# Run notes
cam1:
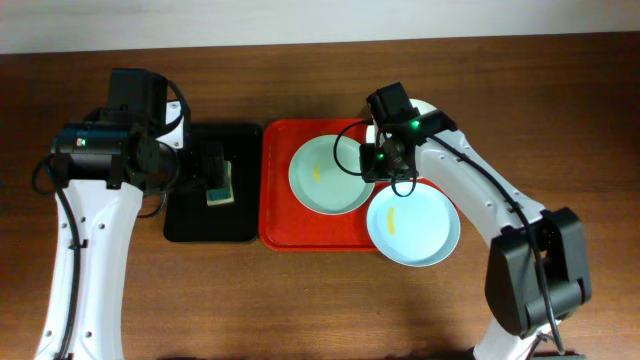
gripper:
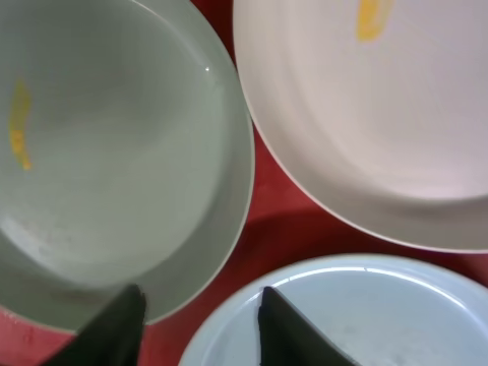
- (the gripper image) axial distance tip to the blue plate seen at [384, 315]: 5.3 cm.
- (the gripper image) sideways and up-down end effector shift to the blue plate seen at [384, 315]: Right by 9.5 cm, down by 6.1 cm.
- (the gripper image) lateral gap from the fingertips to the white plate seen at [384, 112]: Right by 8.3 cm.
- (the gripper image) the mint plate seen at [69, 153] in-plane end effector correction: Left by 7.2 cm, up by 1.0 cm.
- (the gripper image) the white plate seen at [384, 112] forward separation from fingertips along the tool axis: 7.5 cm.
